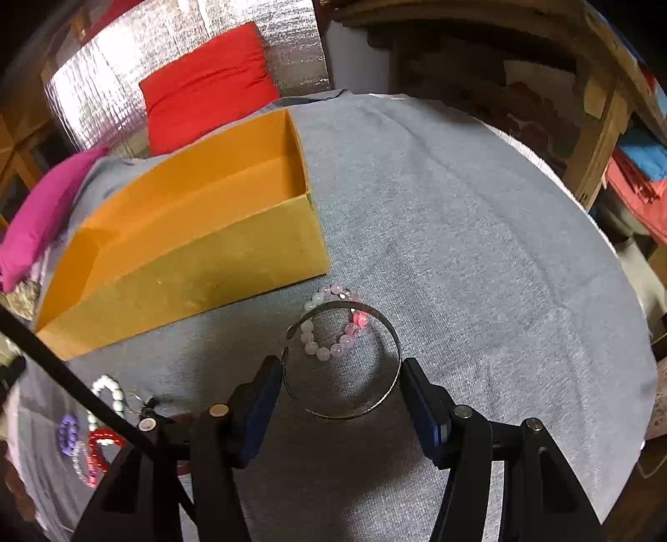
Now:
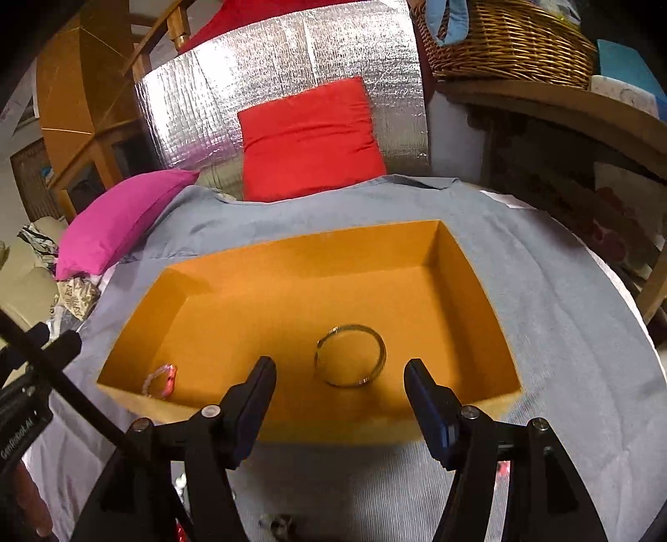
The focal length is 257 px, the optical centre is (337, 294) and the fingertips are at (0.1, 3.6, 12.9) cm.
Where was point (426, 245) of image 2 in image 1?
[279, 135]
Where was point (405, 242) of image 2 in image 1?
[260, 137]
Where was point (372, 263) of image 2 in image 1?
[234, 165]
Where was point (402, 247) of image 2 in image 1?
[259, 143]
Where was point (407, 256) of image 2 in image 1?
[265, 150]
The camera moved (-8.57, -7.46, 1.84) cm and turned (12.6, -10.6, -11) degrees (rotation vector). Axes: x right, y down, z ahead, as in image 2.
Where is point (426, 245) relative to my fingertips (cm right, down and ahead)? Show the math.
Same point in image 1: (279, 135)
Lens distortion: too large to triangulate
Depth by eye ≈ 27.1 cm
Right of the camera ≈ 9.9 cm
Down from the camera ≈ -5.5 cm
From the fingertips = (right, down, depth) - fingertips = (9.9, -5.5, 27.1) - (0.1, 3.6, 12.9) = (9.8, -9.1, 14.2) cm
Would closing now pinch that exact spot? no
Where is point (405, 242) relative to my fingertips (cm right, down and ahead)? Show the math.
Same point in image 1: (260, 137)
Lens distortion: too large to triangulate
Depth by eye ≈ 27.0 cm
Right of the camera ≈ 7.4 cm
Down from the camera ≈ -5.7 cm
From the fingertips = (right, down, depth) - fingertips = (7.4, -5.7, 27.0) - (0.1, 3.6, 12.9) = (7.3, -9.3, 14.1) cm
Would closing now pinch that exact spot? no
